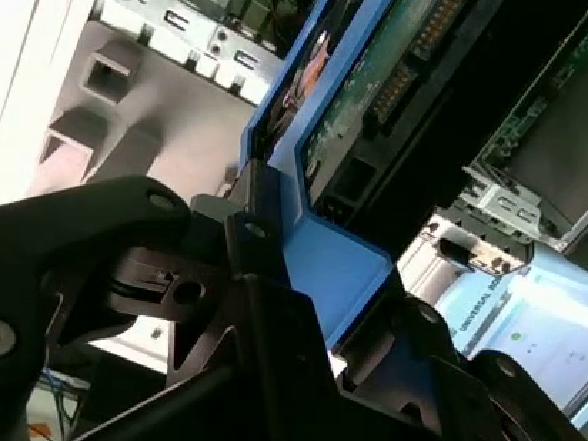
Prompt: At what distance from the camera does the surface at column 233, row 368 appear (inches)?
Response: 3.3 in

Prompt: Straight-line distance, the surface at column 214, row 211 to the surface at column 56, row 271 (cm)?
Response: 4.9 cm

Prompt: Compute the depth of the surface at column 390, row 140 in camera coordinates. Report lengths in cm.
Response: 13.2 cm

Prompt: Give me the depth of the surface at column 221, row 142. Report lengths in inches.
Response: 18.6 in

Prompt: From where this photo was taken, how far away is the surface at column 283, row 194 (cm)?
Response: 14.7 cm

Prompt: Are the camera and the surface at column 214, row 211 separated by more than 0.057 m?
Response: yes

